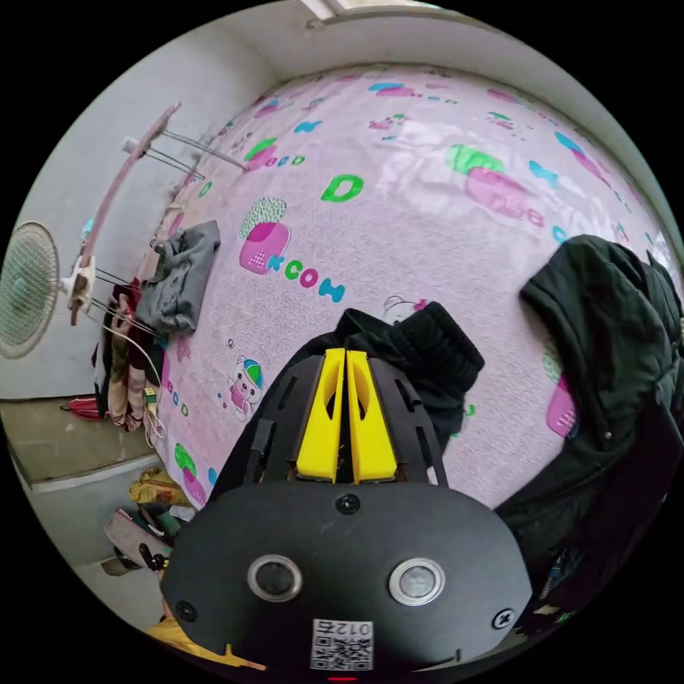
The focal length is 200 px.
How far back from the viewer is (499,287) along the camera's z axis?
0.941 feet

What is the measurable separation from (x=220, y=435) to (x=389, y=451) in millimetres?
607

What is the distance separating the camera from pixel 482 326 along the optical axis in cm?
29.7

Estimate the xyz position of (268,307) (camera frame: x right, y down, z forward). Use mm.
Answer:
(-174, -99, 441)

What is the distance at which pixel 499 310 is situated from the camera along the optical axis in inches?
11.30

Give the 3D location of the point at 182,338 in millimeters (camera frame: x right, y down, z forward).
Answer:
(-568, -42, 571)

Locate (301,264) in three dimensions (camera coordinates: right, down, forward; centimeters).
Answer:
(-9.6, -19.0, 41.7)

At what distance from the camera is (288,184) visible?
1.482ft

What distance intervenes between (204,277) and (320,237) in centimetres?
39.3

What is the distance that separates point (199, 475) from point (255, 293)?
0.690 metres

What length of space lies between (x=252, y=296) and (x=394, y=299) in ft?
1.122

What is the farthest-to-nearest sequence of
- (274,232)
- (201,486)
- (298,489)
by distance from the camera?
(201,486)
(274,232)
(298,489)

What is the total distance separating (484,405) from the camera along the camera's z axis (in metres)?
0.291

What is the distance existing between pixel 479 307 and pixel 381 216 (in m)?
0.266

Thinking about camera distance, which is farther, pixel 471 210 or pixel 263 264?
pixel 263 264

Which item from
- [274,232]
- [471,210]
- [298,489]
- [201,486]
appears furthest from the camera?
[201,486]

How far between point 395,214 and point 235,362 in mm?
510

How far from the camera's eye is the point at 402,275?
0.346 m

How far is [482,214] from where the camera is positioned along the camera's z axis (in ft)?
0.962

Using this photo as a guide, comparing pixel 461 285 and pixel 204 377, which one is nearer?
pixel 461 285

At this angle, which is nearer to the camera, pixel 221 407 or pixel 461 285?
pixel 461 285

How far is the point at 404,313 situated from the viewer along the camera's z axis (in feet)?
1.124

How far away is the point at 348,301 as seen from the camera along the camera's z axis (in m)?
0.378
